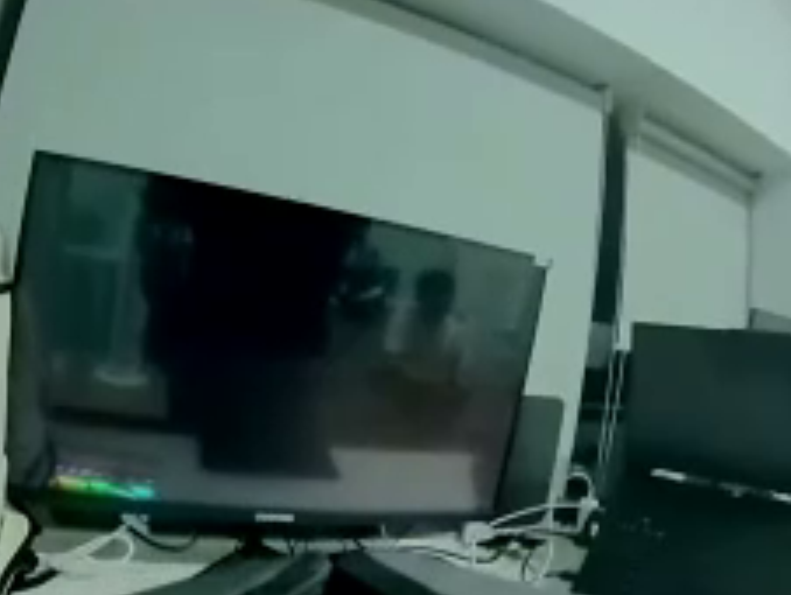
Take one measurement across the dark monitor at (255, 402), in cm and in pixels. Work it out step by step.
Physical size ≈ 37.2 cm
Endpoints: (233, 527), (292, 203)
Apparent size = √((292 − 233)² + (527 − 203)²) = 329 px
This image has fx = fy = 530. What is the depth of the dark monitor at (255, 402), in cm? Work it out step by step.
Depth = focal length × physical size / apparent size = 530 × 37.2 / 329 = 59.9 cm
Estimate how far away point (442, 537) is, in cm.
80.7
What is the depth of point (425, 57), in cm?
103.0
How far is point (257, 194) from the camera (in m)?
0.55
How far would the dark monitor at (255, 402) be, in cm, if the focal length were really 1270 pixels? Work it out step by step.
Depth = focal length × physical size / apparent size = 1270 × 37.2 / 329 = 143.6 cm
